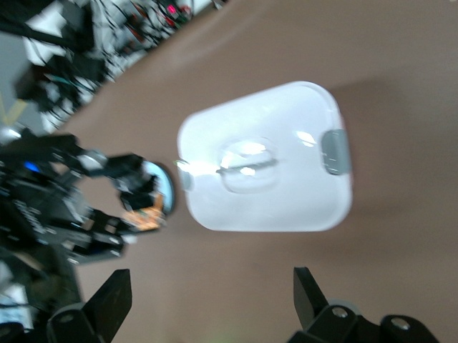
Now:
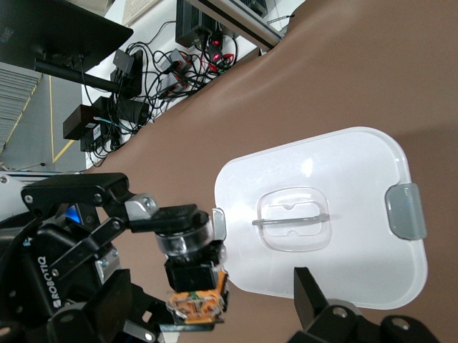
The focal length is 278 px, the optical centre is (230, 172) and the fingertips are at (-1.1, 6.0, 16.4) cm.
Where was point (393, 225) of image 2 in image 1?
[325, 165]
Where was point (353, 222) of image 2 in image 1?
[296, 165]
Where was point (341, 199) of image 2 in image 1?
[287, 146]
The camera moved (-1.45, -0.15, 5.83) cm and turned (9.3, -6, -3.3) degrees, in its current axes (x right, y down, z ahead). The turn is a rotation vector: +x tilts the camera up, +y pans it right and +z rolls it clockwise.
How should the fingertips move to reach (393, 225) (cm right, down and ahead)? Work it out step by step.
Match in image 1: (325, 165)
Lens distortion: small
Without the rotation = (325, 165) rotated by (-9.3, 6, 3.3) degrees = (359, 218)
Shift in x = 359 - 393 = -34 px
Pixels from centre = 359 - 230 = 129 px
Depth = (focal length · move right - pixels from centre · move ahead) / shift = (278 · (-1.45) - 129 · 5.83) / (-34) = (-403.1 - 752.07) / (-34) = -1155.17 / (-34) = 34.0 cm
Right of the camera ≈ 20.1 cm
Down from the camera ≈ 6.6 cm
From the fingertips = (right, down, depth) - fingertips = (20.1, 6.6, 34.0) - (-1.1, 6.0, 16.4) = (21.2, 0.6, 17.6) cm
Between the fingers? no
